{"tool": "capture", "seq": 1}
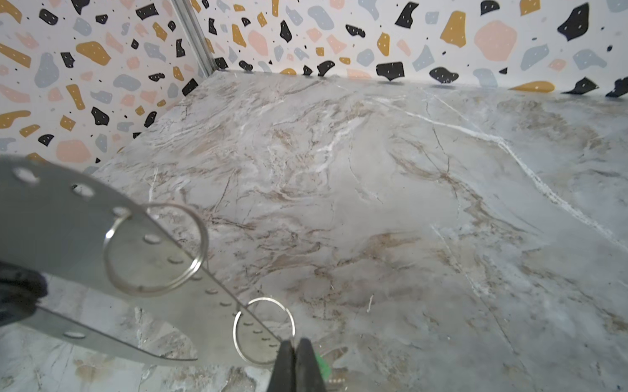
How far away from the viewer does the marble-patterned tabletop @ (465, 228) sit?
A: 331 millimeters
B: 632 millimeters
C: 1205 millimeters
A
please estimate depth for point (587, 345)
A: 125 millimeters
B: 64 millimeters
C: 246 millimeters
C
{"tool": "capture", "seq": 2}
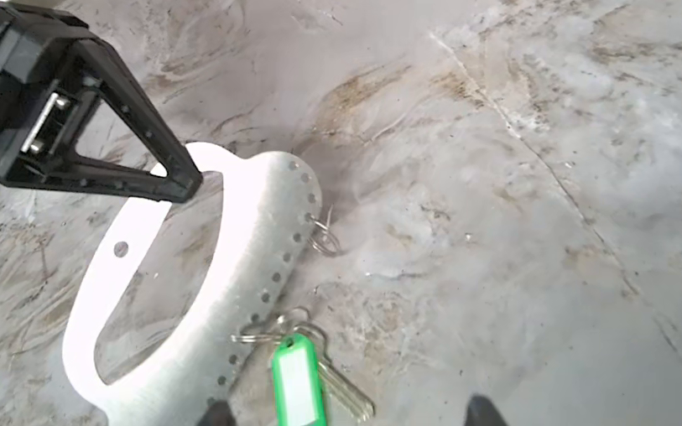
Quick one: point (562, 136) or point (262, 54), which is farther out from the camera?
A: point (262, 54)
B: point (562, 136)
A
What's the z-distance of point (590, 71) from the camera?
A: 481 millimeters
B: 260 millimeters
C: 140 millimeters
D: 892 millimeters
B
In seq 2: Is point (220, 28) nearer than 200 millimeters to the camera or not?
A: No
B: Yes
A
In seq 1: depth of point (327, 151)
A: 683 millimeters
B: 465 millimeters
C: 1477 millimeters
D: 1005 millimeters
B
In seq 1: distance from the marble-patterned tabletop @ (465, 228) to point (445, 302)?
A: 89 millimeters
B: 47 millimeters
A
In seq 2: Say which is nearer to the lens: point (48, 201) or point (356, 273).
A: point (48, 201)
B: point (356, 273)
B
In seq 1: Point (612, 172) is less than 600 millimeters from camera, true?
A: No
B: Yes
B
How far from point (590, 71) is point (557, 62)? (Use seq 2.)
16 millimeters
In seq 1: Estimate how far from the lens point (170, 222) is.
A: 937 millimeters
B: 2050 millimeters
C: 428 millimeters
C
